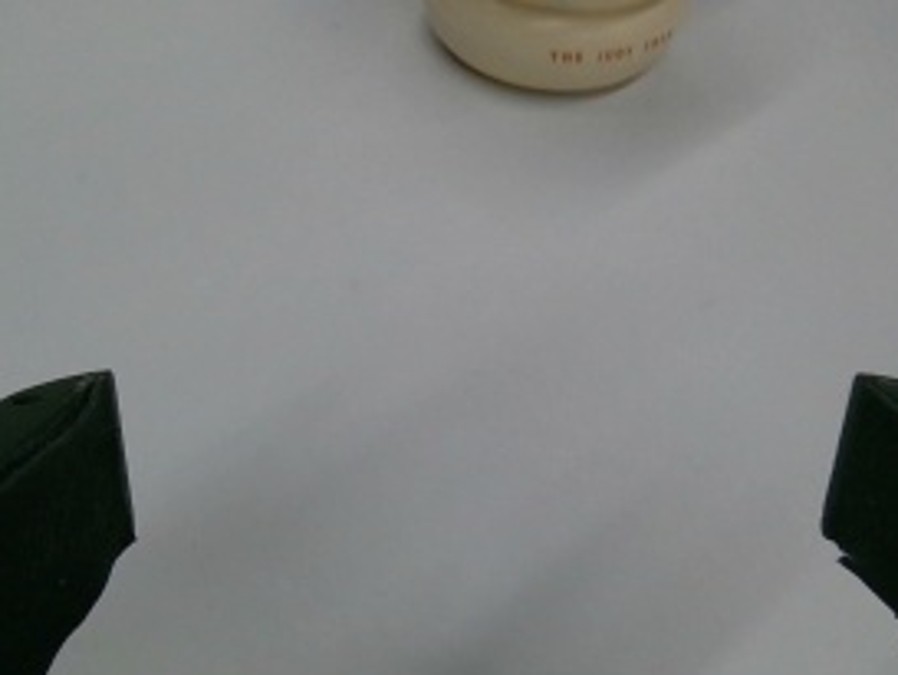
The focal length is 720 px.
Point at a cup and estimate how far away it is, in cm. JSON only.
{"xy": [557, 41], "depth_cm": 25.2}
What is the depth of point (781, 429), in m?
0.20
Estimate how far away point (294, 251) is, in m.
0.23
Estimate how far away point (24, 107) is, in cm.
25.8
